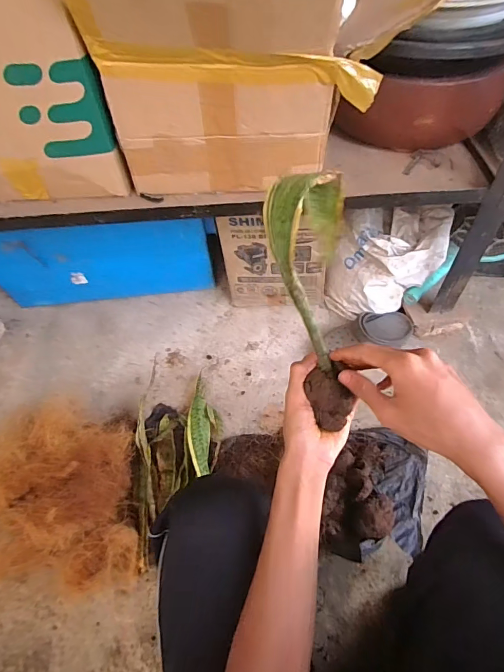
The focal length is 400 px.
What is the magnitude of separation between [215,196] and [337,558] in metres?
0.685

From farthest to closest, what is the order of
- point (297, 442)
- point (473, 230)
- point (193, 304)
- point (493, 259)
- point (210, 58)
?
point (193, 304) > point (493, 259) > point (473, 230) > point (210, 58) > point (297, 442)

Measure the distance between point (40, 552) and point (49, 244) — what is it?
667 mm

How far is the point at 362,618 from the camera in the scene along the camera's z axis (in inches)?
26.60

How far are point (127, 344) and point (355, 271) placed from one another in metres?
0.622

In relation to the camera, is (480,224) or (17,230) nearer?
(480,224)

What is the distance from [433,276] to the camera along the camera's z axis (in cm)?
90.8

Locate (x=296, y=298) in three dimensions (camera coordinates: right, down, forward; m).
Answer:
(0.043, -0.035, 0.382)

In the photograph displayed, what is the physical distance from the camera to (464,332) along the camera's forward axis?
0.969 metres

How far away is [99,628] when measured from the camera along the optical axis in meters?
0.720

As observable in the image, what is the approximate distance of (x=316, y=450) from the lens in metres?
0.404

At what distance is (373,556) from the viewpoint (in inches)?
28.21

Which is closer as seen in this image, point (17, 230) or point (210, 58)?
point (210, 58)

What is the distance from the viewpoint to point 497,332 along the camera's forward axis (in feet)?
3.125

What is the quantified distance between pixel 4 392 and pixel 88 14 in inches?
34.39

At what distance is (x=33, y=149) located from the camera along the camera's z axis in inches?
24.88

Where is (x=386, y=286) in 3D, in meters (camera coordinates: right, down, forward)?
(0.303, -0.110, 0.895)

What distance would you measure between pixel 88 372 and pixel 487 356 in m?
0.999

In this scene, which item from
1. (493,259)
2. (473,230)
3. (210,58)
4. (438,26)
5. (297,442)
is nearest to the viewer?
(297,442)

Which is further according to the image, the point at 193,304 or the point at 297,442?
the point at 193,304

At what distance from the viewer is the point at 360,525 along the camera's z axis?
2.386ft

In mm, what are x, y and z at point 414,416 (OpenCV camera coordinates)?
(135, 67, 323)

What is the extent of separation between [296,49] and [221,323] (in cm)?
64.0
